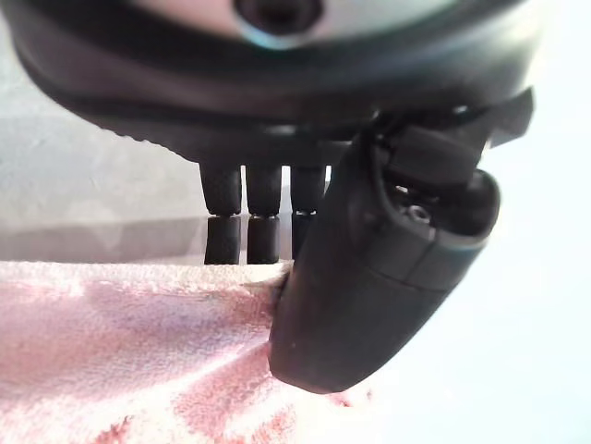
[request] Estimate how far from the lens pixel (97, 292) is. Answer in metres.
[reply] 0.093 m
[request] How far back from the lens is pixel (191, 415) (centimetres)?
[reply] 10.9 cm
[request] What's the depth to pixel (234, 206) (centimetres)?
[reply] 14.3 cm
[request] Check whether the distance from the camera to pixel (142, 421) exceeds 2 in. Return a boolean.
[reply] True
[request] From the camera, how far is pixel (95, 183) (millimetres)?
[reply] 193 mm
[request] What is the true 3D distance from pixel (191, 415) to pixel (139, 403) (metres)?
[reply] 0.020 m
